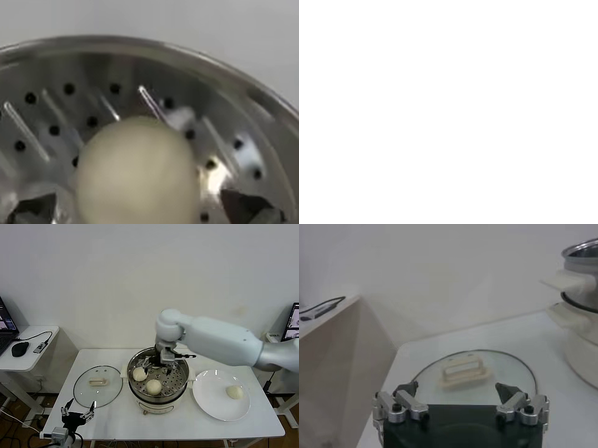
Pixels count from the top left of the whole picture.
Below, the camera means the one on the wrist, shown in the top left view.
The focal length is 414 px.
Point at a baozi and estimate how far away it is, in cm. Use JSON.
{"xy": [138, 169], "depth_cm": 21.9}
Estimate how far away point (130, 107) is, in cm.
26.0
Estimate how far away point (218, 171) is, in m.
0.272
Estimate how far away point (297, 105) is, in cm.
42.3
